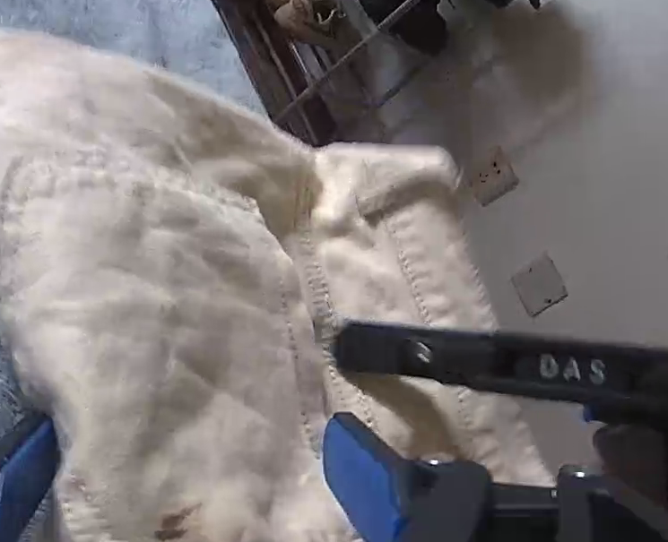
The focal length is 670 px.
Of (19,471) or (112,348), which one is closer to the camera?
(19,471)

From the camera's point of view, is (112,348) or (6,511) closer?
(6,511)

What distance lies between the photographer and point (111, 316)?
4.85 inches

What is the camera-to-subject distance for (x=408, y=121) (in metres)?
1.289

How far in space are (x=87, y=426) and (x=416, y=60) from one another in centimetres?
122.8

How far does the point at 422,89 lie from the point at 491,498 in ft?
4.060

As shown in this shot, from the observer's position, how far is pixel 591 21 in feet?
3.438

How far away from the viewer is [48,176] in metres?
0.128

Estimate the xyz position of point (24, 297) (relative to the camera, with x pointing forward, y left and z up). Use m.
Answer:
(0.118, 0.058, -0.005)

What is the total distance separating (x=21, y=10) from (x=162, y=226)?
14.4 cm

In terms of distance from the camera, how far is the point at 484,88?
46.59 inches

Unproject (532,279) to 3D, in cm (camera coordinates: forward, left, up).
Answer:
(116.4, -35.5, -1.6)

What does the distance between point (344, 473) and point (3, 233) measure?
81 mm

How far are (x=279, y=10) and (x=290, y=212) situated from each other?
1.017 metres

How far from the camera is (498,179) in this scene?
3.899 ft

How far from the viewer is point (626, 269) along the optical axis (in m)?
1.065

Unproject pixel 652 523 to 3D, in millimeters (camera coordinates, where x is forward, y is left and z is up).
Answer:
(83, -46, -34)

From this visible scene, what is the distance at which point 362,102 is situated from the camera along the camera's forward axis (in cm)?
132.1

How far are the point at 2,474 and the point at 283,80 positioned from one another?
1.253 metres

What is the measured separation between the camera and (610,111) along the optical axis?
105.2 centimetres
